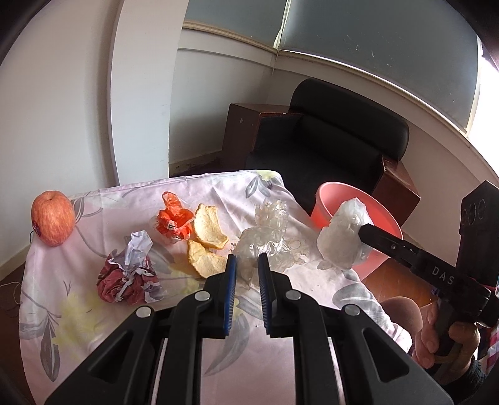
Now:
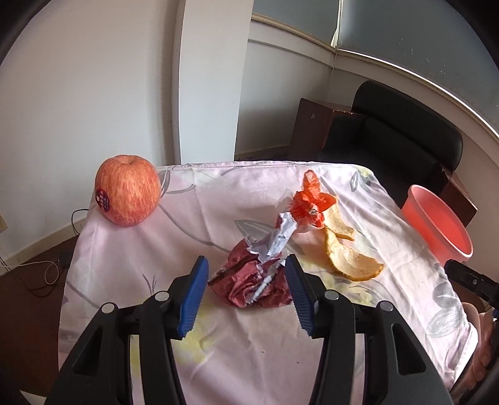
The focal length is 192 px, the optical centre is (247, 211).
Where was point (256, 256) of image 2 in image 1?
[117, 265]
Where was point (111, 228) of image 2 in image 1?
[45, 248]
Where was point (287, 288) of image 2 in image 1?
[139, 290]
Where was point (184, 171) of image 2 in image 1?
[94, 197]
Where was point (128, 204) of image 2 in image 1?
[50, 231]
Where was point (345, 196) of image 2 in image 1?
[233, 204]
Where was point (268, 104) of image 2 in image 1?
[204, 110]
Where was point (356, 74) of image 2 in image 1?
[298, 73]
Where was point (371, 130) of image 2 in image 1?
[308, 127]
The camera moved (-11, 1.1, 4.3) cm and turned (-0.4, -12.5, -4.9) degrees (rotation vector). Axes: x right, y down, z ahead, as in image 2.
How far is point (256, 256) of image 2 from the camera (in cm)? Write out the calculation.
Match in image 1: (117, 265)
Lens distortion: too large to triangulate
Depth ≈ 14.8 cm
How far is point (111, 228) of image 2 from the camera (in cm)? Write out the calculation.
Match in image 1: (45, 248)
Lens distortion: too large to triangulate
Depth ≈ 18.4 cm
